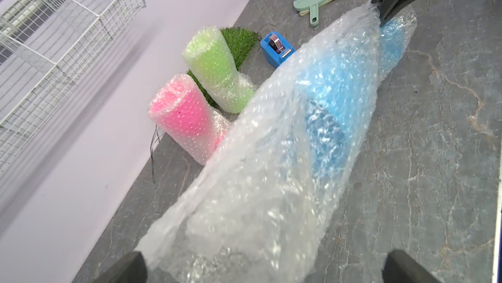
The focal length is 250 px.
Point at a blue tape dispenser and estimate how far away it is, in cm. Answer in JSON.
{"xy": [279, 50], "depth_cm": 58.1}
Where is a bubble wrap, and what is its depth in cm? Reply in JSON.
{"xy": [208, 58], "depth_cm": 48.5}
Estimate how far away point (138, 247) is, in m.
0.105
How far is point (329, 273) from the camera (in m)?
0.327
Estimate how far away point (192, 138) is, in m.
0.458
